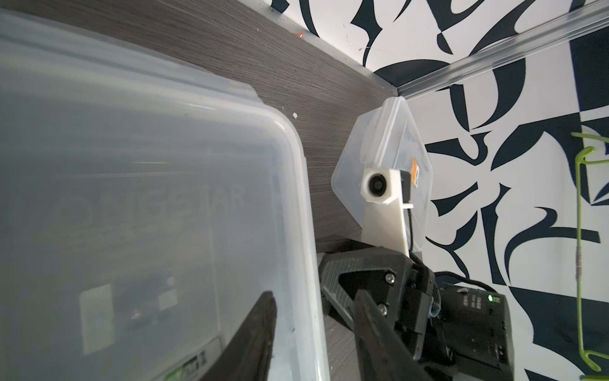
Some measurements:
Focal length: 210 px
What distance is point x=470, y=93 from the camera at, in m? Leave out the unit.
0.506
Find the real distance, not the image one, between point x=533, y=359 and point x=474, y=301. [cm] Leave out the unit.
49.5
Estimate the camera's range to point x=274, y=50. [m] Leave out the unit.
0.255
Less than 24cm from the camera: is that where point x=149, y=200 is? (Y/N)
Y
